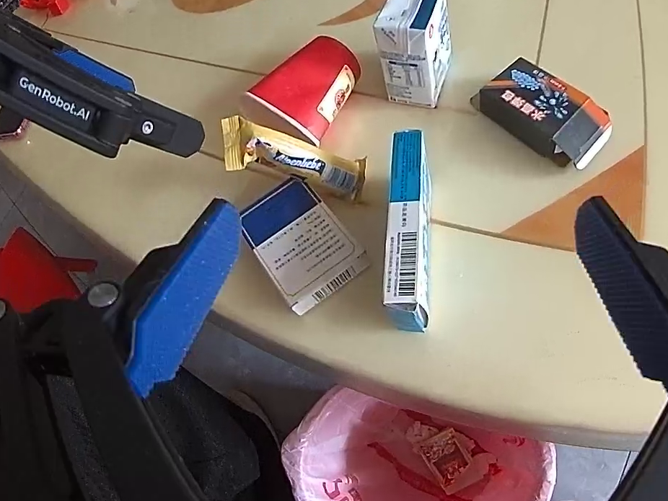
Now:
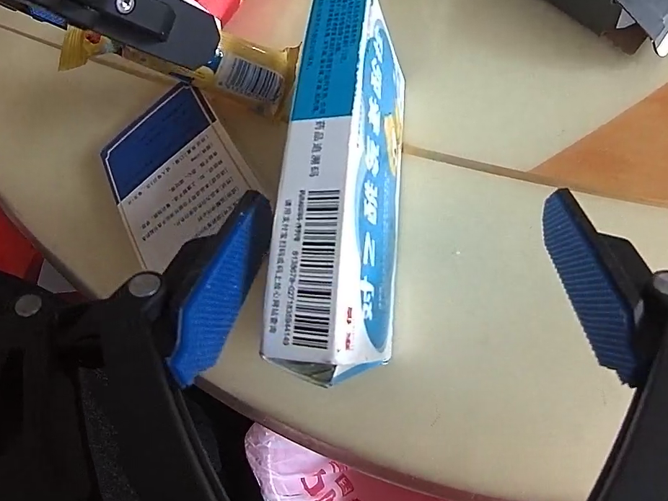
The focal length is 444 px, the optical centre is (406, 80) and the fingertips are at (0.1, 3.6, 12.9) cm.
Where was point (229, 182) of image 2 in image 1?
[334, 235]
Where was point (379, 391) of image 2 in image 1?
[418, 349]
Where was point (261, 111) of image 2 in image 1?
[345, 197]
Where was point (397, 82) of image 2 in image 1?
[429, 183]
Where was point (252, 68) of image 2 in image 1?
[341, 172]
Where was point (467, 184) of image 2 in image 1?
[466, 239]
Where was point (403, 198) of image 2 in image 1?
[431, 247]
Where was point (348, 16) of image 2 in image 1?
[413, 153]
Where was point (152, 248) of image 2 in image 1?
[283, 274]
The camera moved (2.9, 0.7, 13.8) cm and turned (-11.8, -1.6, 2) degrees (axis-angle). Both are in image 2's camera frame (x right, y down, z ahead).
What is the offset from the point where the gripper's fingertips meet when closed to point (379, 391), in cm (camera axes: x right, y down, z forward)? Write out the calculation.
Match in image 1: (418, 349)
Lens distortion: noticeable, but triangulation still works here
Without the rotation = (418, 349) rotated by (11.8, 1.6, -2) degrees = (436, 236)
Disparity in y = 236 − 391 = -155 px
Pixels from centre = 236 − 80 = 156 px
Depth = (focal length × move down − pixels from centre × move ahead) / disparity = (444 × 0.7 − 156 × 13.8) / (-155) = (310.8 − 2152.8) / (-155) = -1842 / (-155) = 11.9 cm
Right of the camera ≈ -0.9 cm
Down from the camera ≈ 10.2 cm
From the fingertips = (right, down, depth) − fingertips = (-0.9, 10.2, 11.9) − (0.1, 3.6, 12.9) = (-1.0, 6.6, -1.0) cm
Between the fingers? no
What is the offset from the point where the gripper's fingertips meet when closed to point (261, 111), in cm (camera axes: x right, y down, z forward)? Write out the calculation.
Match in image 1: (345, 197)
Lens distortion: small
Without the rotation = (345, 197) rotated by (11.8, 1.6, -2) degrees = (362, 105)
Disparity in x = 362 − 261 = 101 px
Pixels from centre = 362 − 406 = -44 px
Depth = (focal length × move right − pixels from centre × move ahead) / disparity = (444 × 2.9 − (-44) × 13.8) / 101 = (1287.6 − (-607.2)) / 101 = 1894.8 / 101 = 18.8 cm
Right of the camera ≈ -6.4 cm
Down from the camera ≈ 1.4 cm
From the fingertips = (right, down, depth) − fingertips = (-6.4, 1.4, 18.8) − (0.1, 3.6, 12.9) = (-6.5, -2.2, 5.9) cm
Between the fingers? no
